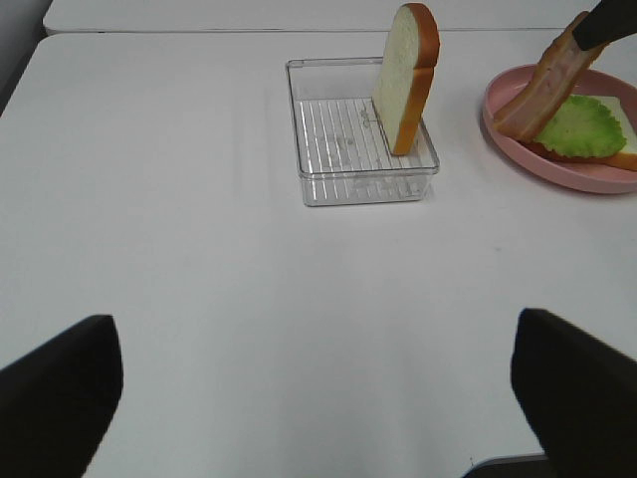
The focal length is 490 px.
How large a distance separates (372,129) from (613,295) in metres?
0.29

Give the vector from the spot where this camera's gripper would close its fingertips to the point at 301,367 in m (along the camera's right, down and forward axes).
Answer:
(-0.011, 0.082, 0.250)

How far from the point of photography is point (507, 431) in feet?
1.13

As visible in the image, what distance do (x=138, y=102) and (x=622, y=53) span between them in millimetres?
648

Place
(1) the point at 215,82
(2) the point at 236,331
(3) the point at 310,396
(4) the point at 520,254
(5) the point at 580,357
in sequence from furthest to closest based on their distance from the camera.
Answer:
(1) the point at 215,82, (4) the point at 520,254, (2) the point at 236,331, (3) the point at 310,396, (5) the point at 580,357

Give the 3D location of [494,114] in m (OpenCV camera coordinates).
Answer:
(0.201, -0.117, 0.559)

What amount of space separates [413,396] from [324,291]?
0.11 metres

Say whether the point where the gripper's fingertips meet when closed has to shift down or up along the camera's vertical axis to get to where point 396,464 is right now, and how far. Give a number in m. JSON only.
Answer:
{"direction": "down", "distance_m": 0.132}

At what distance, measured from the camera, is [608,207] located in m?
0.49

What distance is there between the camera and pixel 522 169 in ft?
1.72

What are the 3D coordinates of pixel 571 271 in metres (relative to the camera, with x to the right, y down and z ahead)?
(0.226, 0.048, 0.438)

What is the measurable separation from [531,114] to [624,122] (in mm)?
126

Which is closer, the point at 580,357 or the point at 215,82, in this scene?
the point at 580,357

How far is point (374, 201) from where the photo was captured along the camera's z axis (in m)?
0.48

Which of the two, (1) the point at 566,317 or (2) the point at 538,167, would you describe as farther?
(2) the point at 538,167

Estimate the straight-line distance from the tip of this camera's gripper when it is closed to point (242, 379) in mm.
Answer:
263

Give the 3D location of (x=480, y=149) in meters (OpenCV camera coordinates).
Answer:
(0.181, -0.074, 0.544)

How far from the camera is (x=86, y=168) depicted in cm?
50.4

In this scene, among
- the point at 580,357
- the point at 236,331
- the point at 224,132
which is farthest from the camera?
the point at 224,132

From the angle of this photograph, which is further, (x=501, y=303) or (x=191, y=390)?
(x=501, y=303)

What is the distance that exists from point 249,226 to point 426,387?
8.23 inches

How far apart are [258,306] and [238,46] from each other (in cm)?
40.7

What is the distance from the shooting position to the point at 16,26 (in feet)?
2.21

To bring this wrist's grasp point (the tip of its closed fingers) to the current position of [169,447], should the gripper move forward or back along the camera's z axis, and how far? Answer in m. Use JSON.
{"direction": "forward", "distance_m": 0.211}

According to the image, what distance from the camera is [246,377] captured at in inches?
14.34

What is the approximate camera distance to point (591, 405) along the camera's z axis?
0.300 ft

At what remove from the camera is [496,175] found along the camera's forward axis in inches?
20.37
